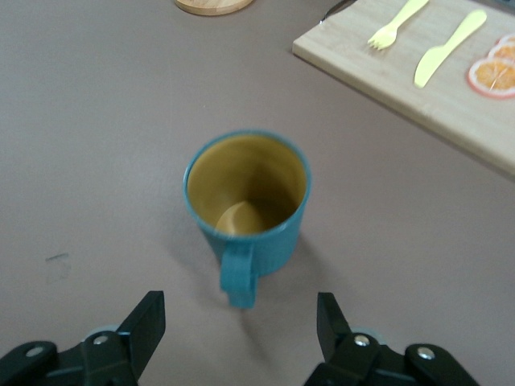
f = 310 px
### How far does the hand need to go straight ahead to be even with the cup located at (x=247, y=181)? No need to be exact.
Looking down the gripper's axis, the fingertips are behind the cup located at (x=247, y=181) by 11 cm.

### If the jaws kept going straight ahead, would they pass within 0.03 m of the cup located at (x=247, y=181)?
No.

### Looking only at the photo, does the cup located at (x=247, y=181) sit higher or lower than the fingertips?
In the photo, the cup located at (x=247, y=181) appears higher than the fingertips.

